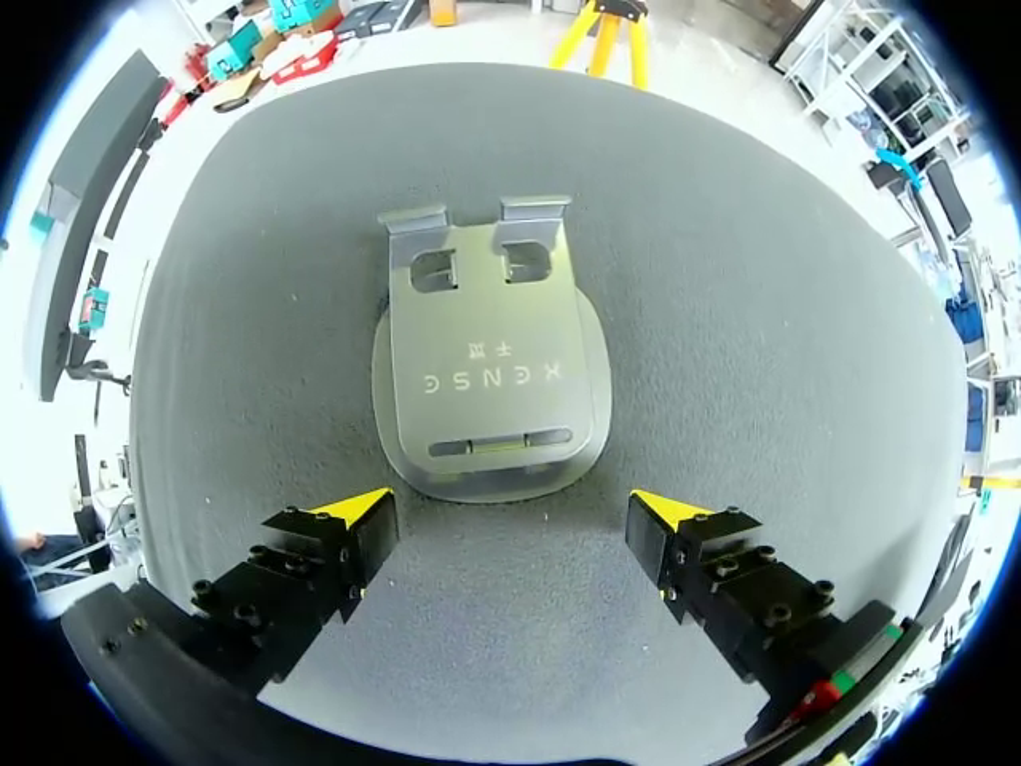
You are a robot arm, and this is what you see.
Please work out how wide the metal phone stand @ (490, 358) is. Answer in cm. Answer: To fit around the metal phone stand @ (490, 358), the fingers should spread 8.4 centimetres.
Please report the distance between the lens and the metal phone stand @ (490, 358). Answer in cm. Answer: Measured from the camera, the metal phone stand @ (490, 358) is 9.8 centimetres away.
